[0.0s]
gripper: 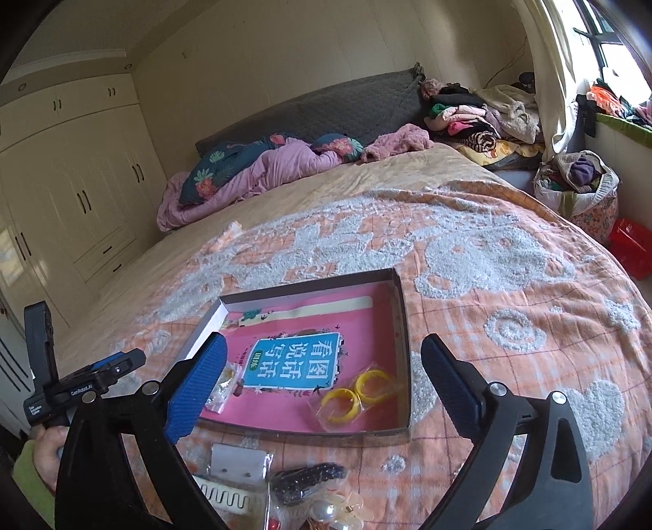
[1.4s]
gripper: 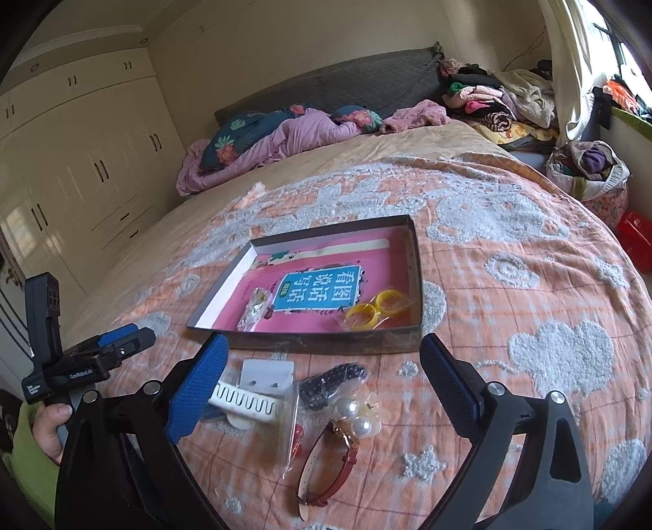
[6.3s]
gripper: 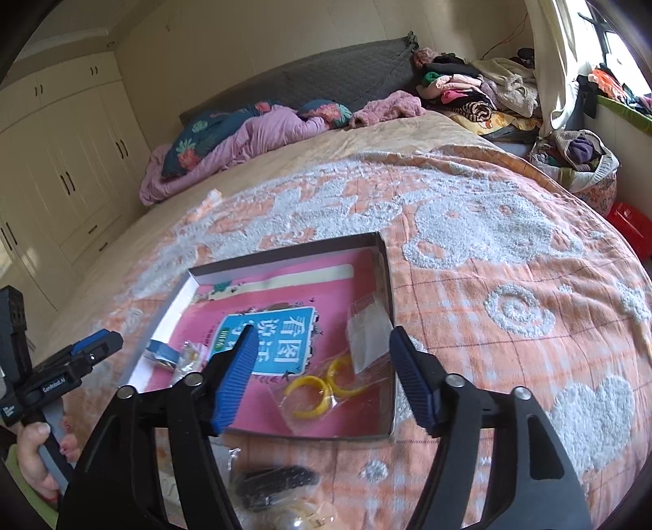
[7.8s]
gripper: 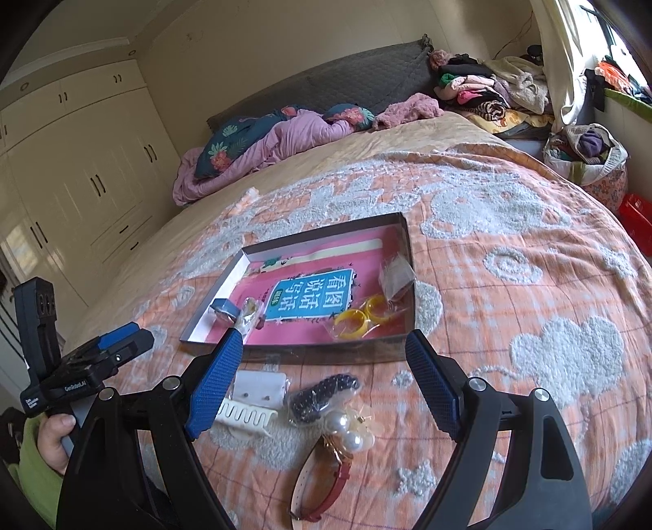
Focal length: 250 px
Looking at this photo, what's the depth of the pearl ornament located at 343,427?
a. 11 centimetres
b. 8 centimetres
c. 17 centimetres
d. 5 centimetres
c

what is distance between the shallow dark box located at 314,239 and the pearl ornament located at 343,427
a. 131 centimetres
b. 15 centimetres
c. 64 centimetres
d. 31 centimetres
d

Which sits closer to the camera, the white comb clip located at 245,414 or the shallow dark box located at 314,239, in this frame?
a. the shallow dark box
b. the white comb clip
b

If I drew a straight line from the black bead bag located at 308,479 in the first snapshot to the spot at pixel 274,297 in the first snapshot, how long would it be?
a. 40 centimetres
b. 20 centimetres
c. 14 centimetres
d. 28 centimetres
d

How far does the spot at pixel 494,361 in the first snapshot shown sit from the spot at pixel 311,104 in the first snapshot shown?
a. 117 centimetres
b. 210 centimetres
b

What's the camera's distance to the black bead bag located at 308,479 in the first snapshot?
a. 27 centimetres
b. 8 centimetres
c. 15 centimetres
c

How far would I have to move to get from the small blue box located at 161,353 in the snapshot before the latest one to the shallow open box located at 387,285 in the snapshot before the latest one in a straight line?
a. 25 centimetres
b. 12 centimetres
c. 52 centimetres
a

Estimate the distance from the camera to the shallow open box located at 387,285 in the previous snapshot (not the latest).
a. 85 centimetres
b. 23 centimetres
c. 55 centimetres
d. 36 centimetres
b

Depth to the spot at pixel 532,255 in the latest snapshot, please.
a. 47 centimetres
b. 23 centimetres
b

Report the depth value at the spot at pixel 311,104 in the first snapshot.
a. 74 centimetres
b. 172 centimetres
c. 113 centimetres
b

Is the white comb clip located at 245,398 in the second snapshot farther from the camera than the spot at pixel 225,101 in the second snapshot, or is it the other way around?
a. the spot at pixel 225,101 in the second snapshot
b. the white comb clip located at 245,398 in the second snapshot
a

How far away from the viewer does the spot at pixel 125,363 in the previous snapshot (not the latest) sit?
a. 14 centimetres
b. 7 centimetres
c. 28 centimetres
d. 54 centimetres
c

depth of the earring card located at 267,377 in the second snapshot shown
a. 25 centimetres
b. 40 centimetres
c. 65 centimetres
a

